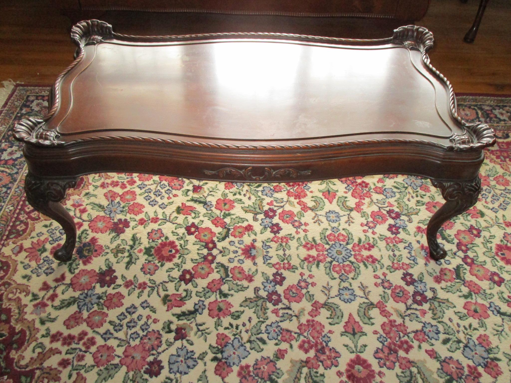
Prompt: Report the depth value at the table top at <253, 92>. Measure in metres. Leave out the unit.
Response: 1.329

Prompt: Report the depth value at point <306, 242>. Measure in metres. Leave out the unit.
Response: 1.466

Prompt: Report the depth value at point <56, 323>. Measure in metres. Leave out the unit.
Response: 1.273

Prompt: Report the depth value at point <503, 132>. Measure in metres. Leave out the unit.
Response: 1.809

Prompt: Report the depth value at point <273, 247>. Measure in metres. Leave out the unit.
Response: 1.450

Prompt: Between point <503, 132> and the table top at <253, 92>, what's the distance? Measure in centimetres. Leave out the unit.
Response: 92.7

